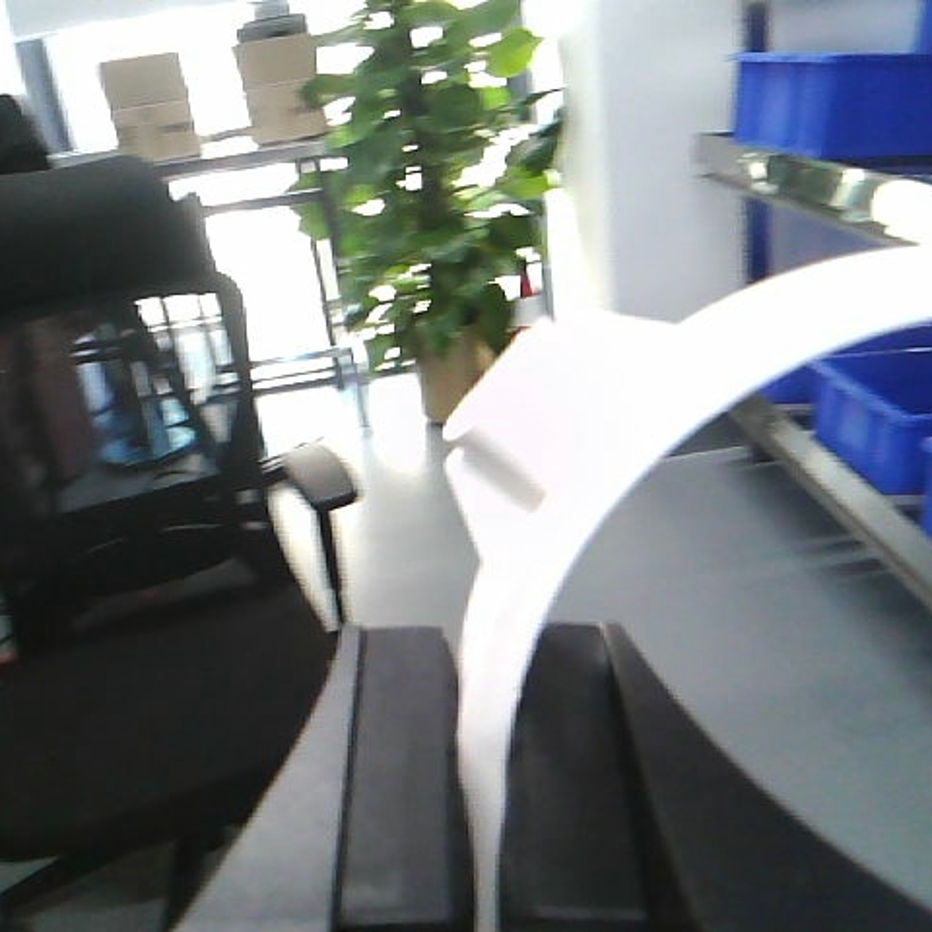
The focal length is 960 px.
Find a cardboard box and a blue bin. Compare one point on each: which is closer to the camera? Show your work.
Cardboard box: pixel (282, 117), depth ≈ 267.5 cm
Blue bin: pixel (810, 105), depth ≈ 164.8 cm
Compare the depths: 164.8 < 267.5
Closer: blue bin
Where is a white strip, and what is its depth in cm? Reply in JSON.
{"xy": [515, 470], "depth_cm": 13.5}
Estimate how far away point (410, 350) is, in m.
2.801
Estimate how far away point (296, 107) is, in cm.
266.4
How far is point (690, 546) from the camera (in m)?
2.153
